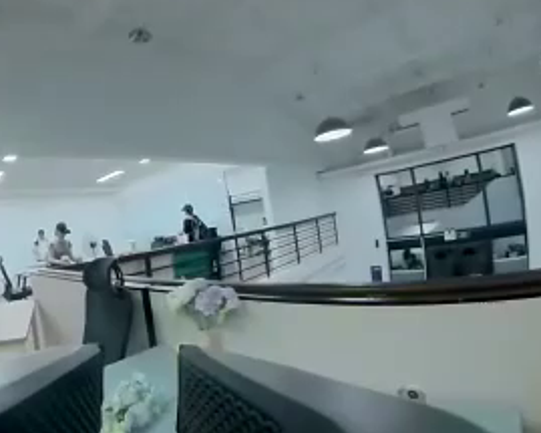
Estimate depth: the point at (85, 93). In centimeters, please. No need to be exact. About 253 centimeters from the camera.
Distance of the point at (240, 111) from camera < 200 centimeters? no
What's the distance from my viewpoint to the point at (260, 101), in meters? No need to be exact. I'd say 5.07 meters.
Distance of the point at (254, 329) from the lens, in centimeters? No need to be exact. Its depth is about 98 centimeters.
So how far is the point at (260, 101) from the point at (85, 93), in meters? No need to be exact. Roughly 3.12 meters.
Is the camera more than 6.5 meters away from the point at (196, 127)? no
